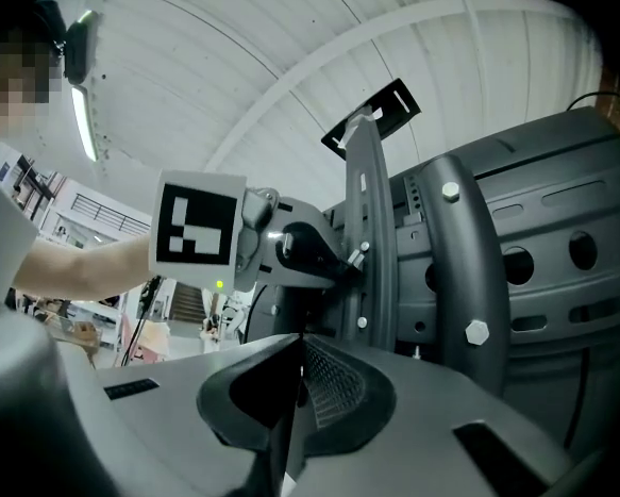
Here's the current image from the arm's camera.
Operator: Would pixel x=184, y=346 be farther from the viewpoint than pixel x=385, y=326?
Robot: Yes
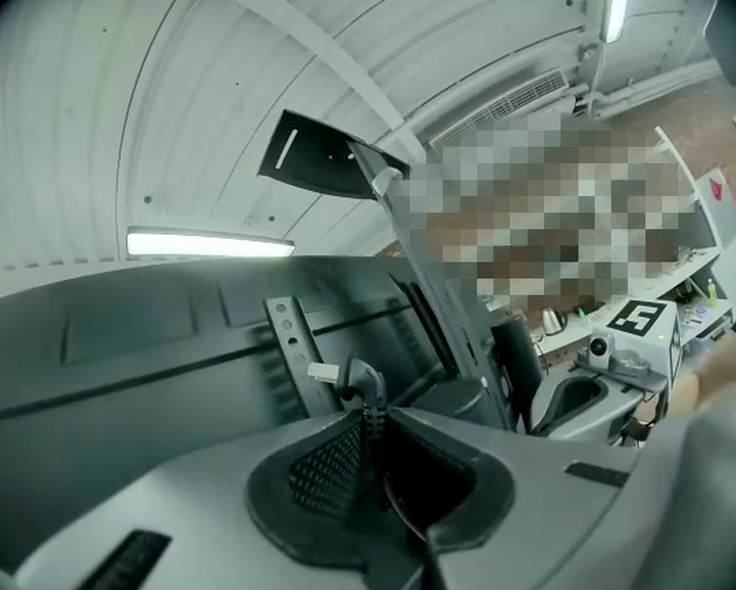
Operator: Would pixel x=321, y=343 be farther from the viewpoint than pixel x=459, y=140?
Robot: No
